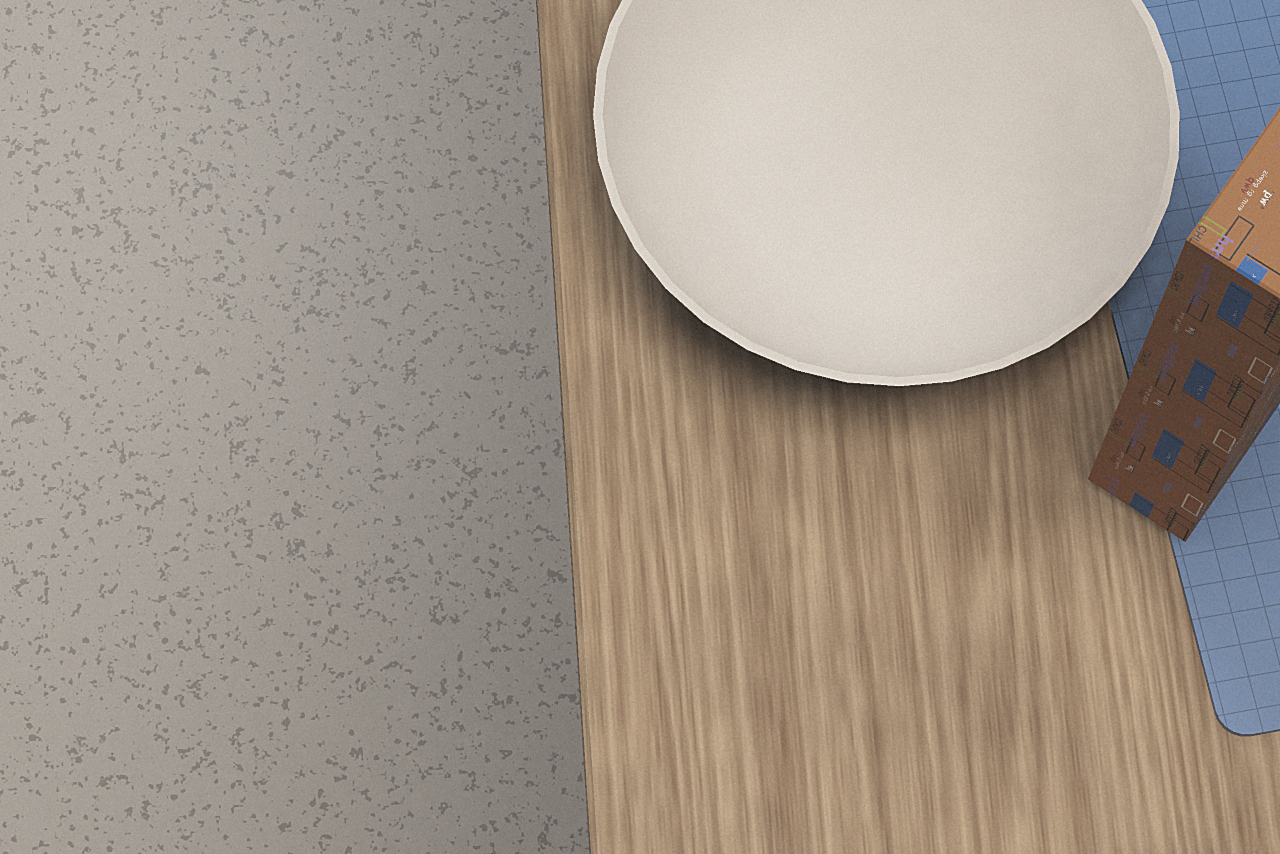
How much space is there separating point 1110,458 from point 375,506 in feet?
2.511

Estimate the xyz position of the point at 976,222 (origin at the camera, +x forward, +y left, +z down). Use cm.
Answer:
(112.8, -11.0, -6.7)

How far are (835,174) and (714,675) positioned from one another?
0.174m

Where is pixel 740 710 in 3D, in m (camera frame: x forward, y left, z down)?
(1.074, -0.031, 0.088)

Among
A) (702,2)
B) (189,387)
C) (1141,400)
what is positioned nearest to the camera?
(1141,400)

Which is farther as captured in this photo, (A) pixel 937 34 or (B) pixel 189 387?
(B) pixel 189 387

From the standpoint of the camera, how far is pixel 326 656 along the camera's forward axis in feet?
5.764

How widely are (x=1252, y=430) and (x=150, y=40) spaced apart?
0.966 metres

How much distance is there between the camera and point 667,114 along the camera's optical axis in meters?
1.127

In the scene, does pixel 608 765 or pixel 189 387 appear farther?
pixel 189 387

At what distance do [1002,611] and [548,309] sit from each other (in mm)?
767

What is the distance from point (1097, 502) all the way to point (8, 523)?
825mm

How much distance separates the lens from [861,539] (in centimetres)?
109.5

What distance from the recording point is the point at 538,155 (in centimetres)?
186.0

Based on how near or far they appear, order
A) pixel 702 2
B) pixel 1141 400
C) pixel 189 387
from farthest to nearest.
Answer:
pixel 189 387 → pixel 702 2 → pixel 1141 400

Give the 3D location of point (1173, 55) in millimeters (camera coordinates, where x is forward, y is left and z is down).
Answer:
(1156, -178, -124)

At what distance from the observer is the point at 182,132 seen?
1860mm

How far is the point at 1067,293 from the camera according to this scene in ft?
3.603

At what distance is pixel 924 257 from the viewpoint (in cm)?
112.3

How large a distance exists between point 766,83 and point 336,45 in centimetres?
77.1

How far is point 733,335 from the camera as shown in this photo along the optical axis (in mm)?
1074

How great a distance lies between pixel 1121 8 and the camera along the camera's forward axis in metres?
1.123

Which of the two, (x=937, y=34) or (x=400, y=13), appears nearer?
(x=937, y=34)
